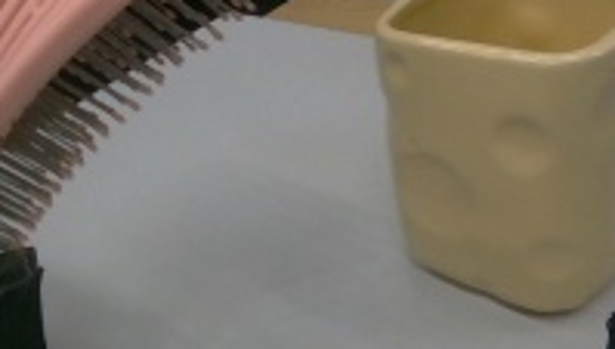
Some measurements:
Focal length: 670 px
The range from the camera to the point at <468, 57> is 21.3 cm.
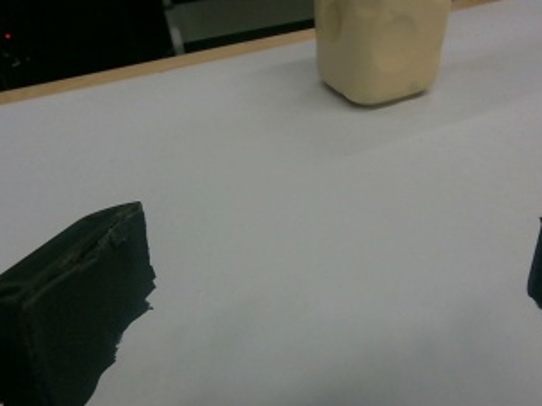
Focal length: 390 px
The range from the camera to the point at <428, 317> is 16.1 cm.
